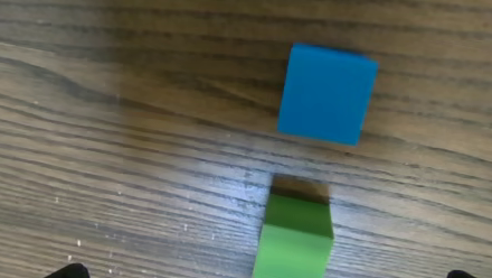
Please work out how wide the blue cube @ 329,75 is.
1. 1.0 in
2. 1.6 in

1.

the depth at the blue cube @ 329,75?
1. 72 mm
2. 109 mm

2.

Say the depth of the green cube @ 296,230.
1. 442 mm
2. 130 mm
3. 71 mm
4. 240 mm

2.

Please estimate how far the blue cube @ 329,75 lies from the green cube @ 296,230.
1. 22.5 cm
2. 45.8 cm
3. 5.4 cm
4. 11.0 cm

3.

